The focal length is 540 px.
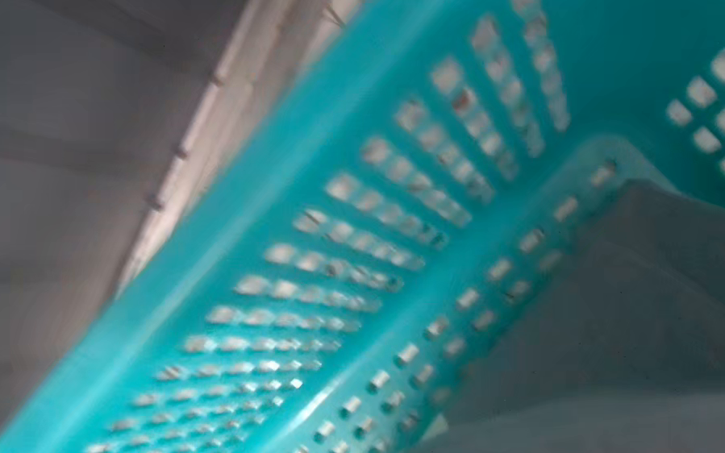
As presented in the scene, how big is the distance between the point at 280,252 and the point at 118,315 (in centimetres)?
3.9

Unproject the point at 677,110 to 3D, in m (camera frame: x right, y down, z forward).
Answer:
(0.092, -0.031, 0.165)

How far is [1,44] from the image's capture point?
186 millimetres

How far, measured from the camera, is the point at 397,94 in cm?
11.4

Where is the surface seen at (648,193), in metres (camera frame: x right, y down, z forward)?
(0.092, -0.009, 0.179)

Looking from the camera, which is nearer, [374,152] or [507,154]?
[374,152]

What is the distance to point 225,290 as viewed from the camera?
0.412ft

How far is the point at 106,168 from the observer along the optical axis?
0.257 meters

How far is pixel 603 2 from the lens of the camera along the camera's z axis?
0.427 feet

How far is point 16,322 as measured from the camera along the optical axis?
25.5cm

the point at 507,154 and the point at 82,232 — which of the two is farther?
the point at 82,232

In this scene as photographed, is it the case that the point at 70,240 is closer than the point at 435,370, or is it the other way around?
the point at 435,370

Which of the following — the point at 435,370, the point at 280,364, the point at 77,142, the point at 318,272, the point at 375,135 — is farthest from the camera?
the point at 77,142

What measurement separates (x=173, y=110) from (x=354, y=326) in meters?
0.151

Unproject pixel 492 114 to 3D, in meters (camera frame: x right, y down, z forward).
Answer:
(0.033, -0.027, 0.143)

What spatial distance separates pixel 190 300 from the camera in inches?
4.73

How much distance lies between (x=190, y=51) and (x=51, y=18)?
75 mm

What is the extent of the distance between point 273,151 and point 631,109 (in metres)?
0.122

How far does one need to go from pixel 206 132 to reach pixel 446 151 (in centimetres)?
18.7

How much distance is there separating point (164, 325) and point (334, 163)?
0.052m

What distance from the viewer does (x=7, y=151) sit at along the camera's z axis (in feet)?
0.682

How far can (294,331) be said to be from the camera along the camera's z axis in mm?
167

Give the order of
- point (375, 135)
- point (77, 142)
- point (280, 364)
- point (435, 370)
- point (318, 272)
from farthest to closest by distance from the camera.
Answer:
point (77, 142), point (435, 370), point (280, 364), point (318, 272), point (375, 135)
